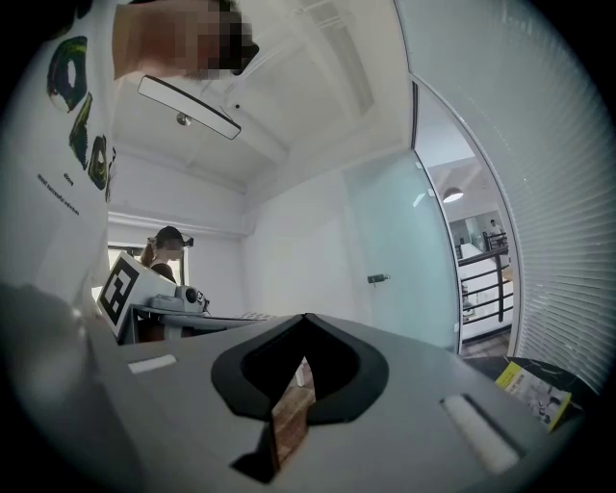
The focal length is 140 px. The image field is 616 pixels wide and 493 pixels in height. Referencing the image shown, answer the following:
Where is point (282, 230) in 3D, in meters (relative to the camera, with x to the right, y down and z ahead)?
(-0.381, -0.189, 2.126)

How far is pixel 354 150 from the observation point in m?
1.69

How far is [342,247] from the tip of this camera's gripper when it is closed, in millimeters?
1569

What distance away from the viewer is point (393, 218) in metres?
1.38

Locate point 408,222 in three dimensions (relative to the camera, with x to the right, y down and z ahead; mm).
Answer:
(1020, -207, 1297)

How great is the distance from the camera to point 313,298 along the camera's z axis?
1.75 metres

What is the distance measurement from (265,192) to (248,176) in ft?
2.22

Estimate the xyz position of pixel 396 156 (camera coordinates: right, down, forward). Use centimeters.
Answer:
(102.1, -101.0, 138.8)

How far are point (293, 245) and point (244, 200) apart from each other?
1.59 metres

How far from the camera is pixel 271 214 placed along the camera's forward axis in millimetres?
2289

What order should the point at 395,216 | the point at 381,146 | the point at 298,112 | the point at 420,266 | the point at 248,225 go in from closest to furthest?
1. the point at 420,266
2. the point at 395,216
3. the point at 381,146
4. the point at 298,112
5. the point at 248,225

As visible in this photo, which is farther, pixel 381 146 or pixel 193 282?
pixel 193 282

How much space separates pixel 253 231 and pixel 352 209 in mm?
1726

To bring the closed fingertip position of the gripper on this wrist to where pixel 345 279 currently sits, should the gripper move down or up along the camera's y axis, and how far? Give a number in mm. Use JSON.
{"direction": "down", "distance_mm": 355}

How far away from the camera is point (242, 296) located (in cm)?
238.1

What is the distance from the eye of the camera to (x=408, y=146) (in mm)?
1301

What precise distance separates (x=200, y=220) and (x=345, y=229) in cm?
205.3

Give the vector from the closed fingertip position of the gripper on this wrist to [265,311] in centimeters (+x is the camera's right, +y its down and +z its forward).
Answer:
(-68.0, 103.8, 203.7)

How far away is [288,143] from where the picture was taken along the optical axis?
2266mm

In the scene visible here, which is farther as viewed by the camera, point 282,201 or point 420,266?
point 282,201

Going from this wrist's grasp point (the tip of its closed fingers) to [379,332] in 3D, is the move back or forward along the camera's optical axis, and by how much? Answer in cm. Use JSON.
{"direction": "back", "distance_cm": 3.5}

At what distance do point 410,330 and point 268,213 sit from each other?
8.167 feet

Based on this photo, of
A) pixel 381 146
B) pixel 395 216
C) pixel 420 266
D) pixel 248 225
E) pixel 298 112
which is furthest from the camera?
pixel 248 225

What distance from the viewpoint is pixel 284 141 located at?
219.7 cm

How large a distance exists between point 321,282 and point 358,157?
1652mm

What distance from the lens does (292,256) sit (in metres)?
1.98
